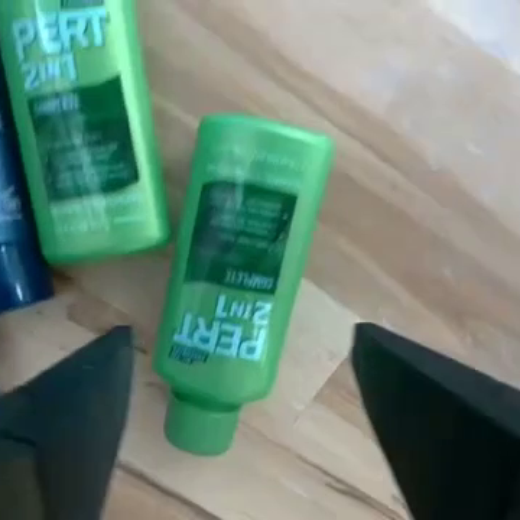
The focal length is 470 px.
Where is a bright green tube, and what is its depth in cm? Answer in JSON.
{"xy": [263, 159], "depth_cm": 11.9}
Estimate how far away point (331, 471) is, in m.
0.161
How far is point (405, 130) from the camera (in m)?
0.142
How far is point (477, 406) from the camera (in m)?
0.066
